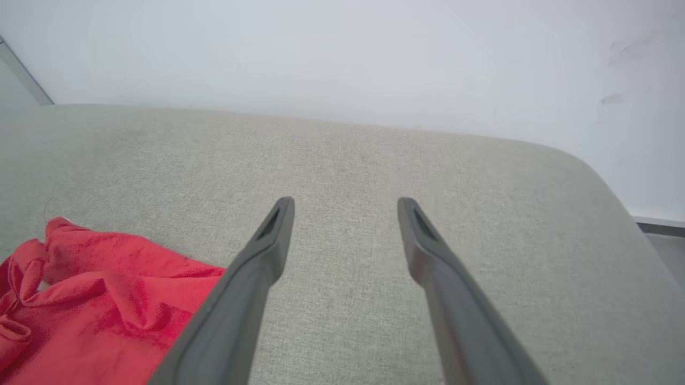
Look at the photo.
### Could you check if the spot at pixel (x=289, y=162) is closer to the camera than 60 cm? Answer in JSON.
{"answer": true}

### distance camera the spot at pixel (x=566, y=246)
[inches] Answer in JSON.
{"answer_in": 10.5}

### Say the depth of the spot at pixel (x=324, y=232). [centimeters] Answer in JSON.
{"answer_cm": 26.8}

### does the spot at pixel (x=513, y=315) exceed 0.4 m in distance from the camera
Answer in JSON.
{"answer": false}

